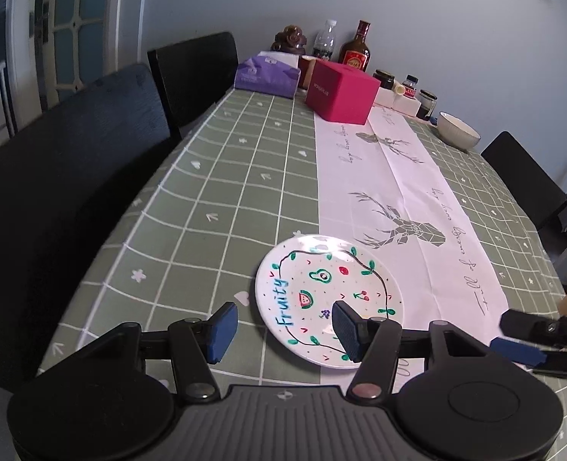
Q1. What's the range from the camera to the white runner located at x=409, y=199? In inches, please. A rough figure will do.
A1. ~17 in.

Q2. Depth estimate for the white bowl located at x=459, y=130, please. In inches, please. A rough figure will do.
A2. ~26 in.

